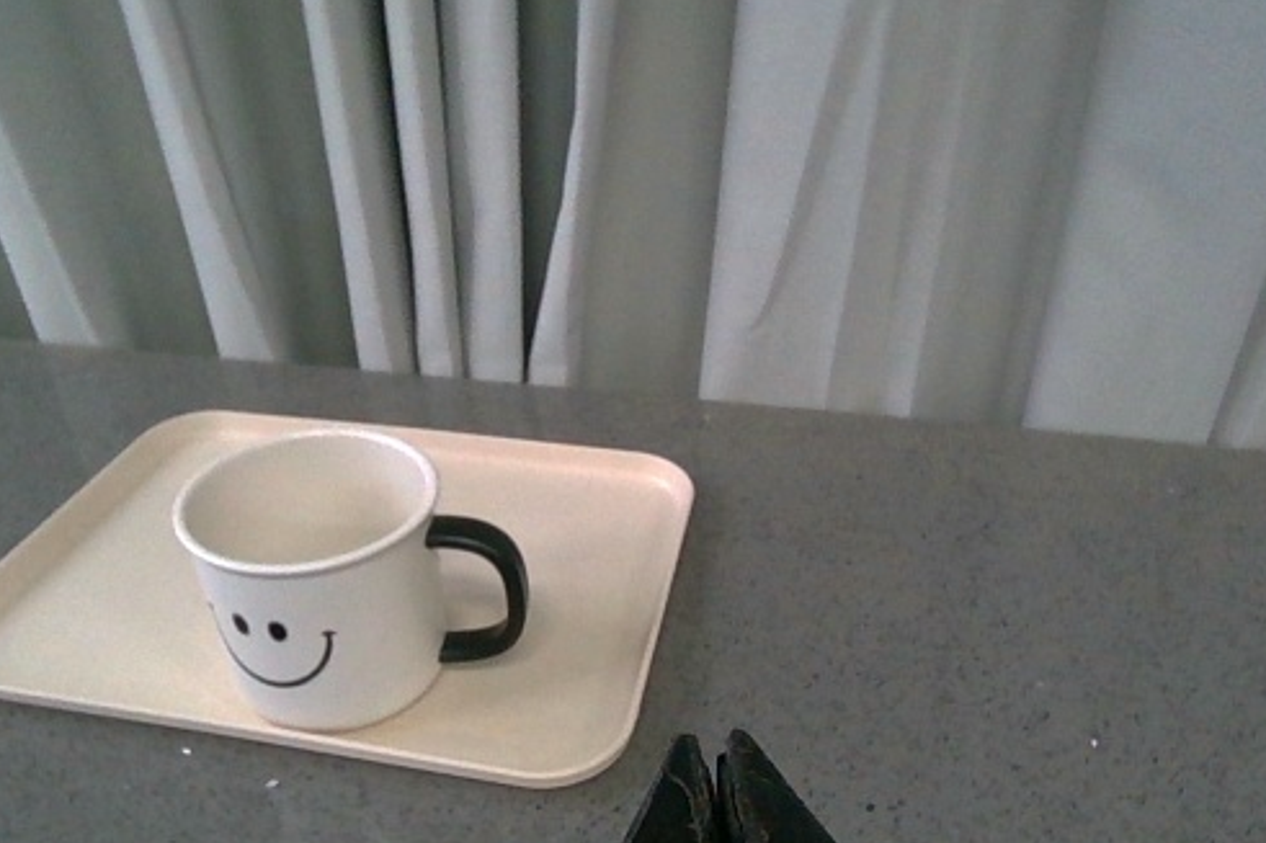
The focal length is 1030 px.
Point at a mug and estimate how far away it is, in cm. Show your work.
Pixel: (310, 532)
Edge pixels: (304, 433), (412, 700)
Apparent size = sqrt((412 - 304)^2 + (700 - 433)^2) = 288 px
Actual size: about 11.5 cm
Depth = focal length * actual size / apparent size = 1030 * 11.5 / 288 = 41.1 cm
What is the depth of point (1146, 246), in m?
0.511
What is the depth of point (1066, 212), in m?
0.524
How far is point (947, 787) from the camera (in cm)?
37.8
